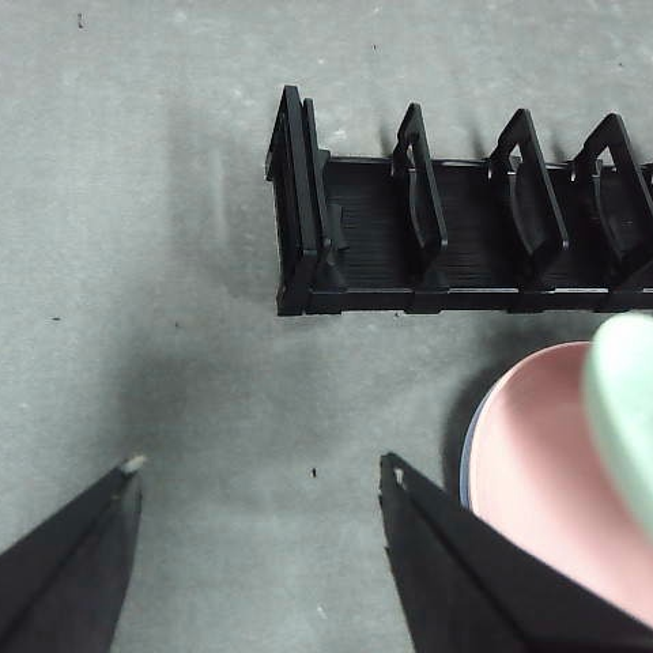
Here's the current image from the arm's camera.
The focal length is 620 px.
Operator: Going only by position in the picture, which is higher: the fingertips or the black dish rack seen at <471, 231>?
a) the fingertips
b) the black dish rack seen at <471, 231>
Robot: b
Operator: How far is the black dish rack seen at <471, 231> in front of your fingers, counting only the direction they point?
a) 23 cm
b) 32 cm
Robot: b
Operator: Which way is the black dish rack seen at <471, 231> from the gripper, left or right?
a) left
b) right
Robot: b
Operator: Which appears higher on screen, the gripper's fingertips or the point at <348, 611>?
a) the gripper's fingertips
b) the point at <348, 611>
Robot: a
